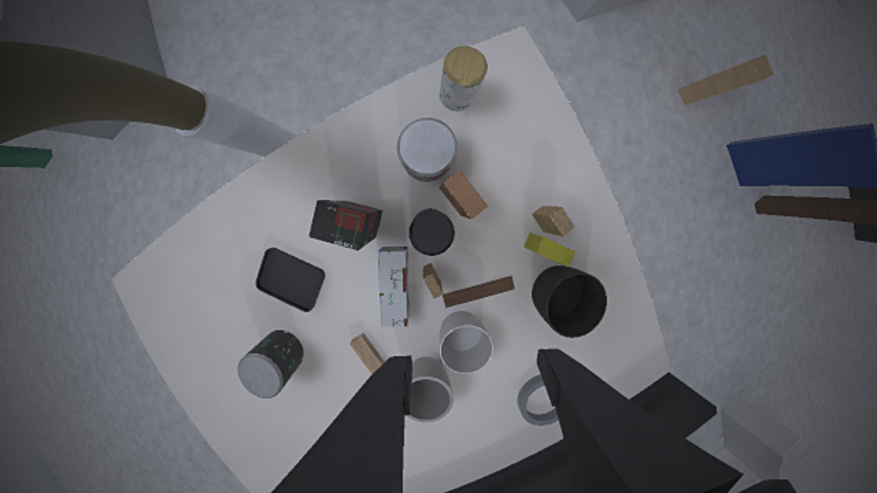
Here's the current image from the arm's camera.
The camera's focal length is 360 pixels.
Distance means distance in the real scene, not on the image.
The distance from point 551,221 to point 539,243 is 1.5 in.
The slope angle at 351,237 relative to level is 1°.
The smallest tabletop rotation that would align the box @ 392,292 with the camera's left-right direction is 90°.
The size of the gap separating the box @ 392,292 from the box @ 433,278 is 0.9 in.
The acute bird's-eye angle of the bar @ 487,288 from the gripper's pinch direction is 13°.
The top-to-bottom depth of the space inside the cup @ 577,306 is 3.1 in.
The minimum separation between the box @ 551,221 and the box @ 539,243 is 0.4 in.
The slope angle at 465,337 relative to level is 0°.
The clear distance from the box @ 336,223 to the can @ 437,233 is 1.9 in.
